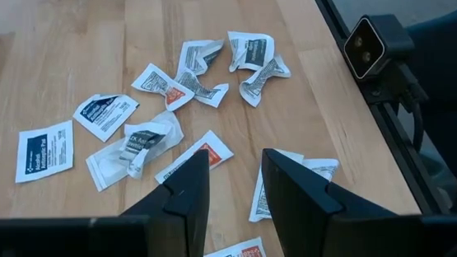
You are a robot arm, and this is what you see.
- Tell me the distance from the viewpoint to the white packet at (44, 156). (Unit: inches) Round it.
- 10 in
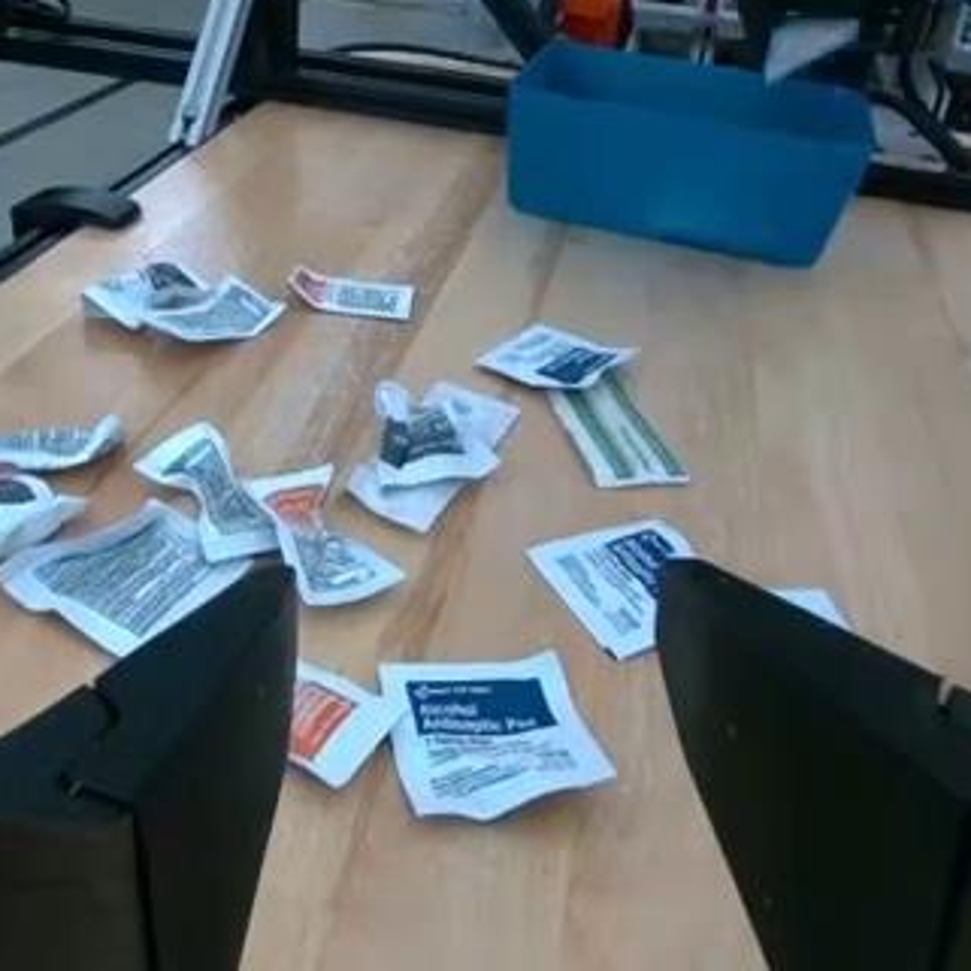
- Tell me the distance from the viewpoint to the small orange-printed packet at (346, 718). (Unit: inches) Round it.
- 10 in
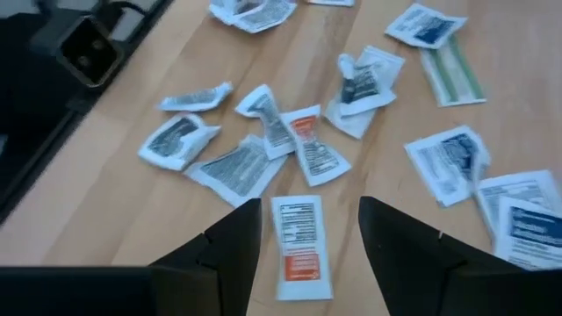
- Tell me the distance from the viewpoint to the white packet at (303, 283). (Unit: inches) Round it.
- 7 in
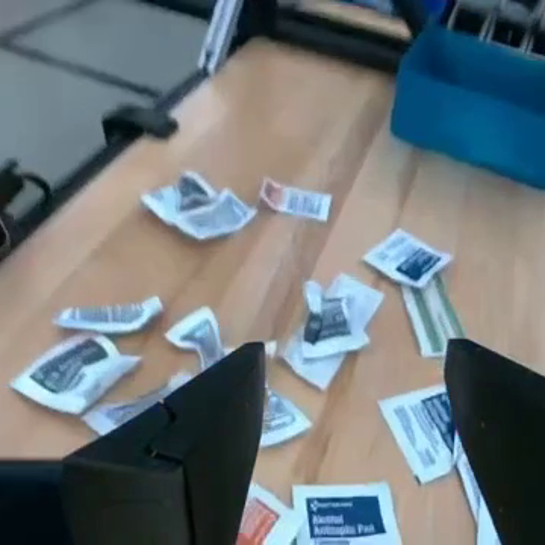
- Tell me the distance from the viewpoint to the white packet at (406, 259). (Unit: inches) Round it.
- 14 in
